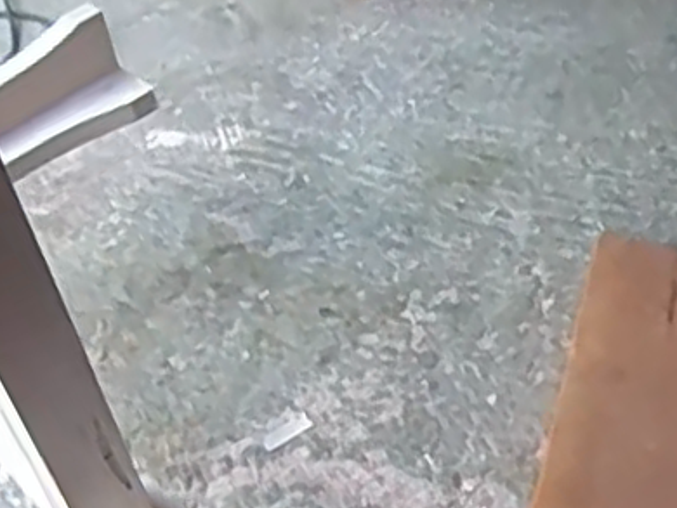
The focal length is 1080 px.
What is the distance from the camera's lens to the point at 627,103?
4.370 feet

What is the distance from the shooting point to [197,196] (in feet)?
3.99

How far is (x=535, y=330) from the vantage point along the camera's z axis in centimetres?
108.1

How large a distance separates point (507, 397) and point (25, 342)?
617 millimetres

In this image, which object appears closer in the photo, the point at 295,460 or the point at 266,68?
the point at 295,460

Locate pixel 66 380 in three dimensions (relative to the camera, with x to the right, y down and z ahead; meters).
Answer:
(-0.134, 0.063, 0.529)

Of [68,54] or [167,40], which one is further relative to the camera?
[167,40]

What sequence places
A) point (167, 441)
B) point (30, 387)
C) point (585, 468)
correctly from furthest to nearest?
point (167, 441) > point (585, 468) > point (30, 387)

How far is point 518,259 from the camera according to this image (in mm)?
1151

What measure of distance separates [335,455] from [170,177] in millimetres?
414

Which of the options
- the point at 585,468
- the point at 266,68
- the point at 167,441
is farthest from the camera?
the point at 266,68

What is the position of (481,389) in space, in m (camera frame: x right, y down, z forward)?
(0.136, 0.129, 1.030)

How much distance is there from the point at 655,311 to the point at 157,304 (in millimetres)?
489

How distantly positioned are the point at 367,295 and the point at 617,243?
0.837ft

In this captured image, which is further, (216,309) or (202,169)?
(202,169)

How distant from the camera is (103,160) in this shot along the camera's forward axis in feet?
4.11

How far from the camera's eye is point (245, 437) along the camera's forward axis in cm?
99.9

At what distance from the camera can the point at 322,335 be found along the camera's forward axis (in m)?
1.08

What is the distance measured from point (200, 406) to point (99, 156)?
0.37m

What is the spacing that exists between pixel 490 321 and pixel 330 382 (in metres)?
0.18

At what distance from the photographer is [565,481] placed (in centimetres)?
88.5

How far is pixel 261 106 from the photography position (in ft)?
4.36

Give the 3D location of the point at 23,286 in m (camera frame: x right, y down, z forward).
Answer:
(-0.141, 0.015, 0.479)
